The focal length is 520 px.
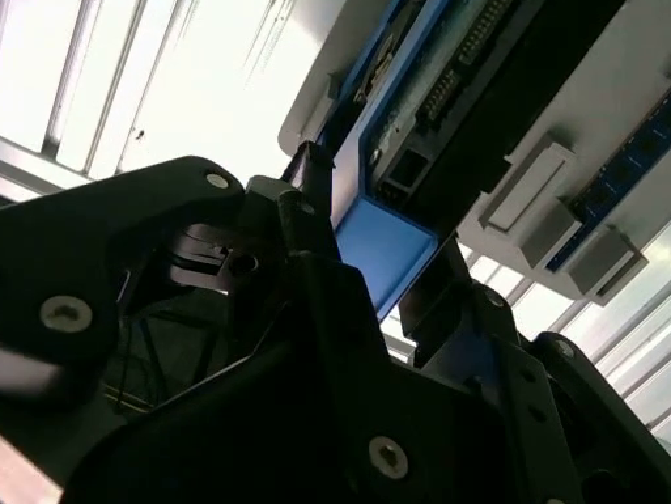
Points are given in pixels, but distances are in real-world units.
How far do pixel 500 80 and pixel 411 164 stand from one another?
25 mm

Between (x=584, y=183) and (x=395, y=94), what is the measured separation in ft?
0.591

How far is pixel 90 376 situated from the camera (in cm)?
6.2

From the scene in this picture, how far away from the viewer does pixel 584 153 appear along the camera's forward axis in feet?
0.866

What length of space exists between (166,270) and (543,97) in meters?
0.084

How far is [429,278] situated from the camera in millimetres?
133

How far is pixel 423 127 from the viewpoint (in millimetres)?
109

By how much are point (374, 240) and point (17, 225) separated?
0.234 feet

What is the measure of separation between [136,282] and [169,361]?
1.378 metres

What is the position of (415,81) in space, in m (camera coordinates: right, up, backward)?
(0.019, 0.041, -0.123)

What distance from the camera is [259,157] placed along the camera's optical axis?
279 mm

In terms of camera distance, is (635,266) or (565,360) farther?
(635,266)

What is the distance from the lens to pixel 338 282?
0.090 metres

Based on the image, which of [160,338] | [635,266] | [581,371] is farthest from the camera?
[160,338]

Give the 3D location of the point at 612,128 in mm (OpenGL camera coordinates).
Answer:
(139, 62, -257)

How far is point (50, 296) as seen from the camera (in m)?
0.065

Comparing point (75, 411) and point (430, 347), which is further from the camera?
point (430, 347)

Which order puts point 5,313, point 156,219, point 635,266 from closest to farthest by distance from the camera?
point 5,313
point 156,219
point 635,266

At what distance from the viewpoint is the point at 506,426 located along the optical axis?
3.16 inches

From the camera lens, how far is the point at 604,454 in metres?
0.093

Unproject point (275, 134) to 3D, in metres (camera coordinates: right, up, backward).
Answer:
(-0.032, 0.062, -0.272)

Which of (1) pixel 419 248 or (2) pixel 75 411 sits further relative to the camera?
(1) pixel 419 248
